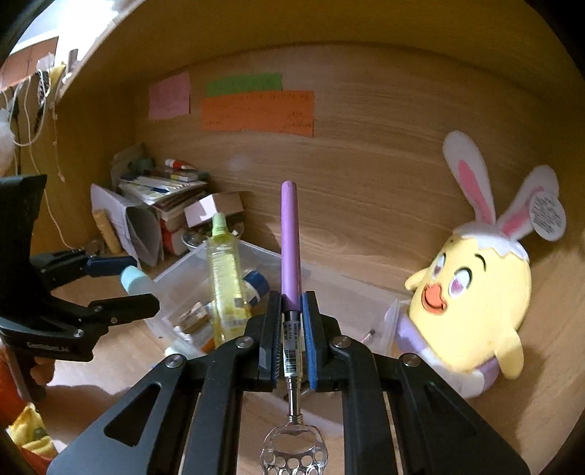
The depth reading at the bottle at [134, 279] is 15.6 centimeters.
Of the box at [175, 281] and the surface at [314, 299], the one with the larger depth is the box at [175, 281].
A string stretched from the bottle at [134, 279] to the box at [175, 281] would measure 10.0 centimeters.
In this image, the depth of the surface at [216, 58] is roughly 26.1 centimeters.
